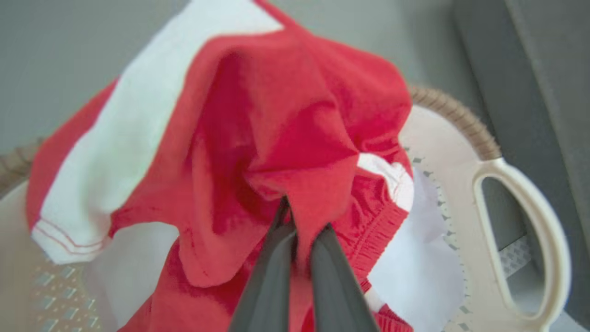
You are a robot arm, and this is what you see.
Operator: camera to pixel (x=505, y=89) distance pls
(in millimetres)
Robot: about 262 mm
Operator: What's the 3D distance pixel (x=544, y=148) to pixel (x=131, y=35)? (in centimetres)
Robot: about 48.0 cm
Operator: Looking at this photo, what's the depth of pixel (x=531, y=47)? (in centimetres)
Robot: about 22.1 cm
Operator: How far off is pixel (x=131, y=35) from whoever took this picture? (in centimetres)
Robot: about 25.0 cm
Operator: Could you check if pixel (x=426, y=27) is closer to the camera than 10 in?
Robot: no
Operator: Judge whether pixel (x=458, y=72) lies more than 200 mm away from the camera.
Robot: yes
